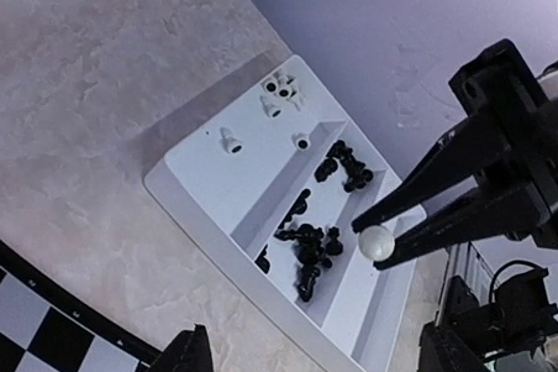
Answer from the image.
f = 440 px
Along the gripper's pointing direction, the white pawn at pixel [377, 240] lies ahead of the fingertips by 85 millimetres.
To be in line with the white pawn at pixel [377, 240], the fingertips should slide 29 millimetres to the right.
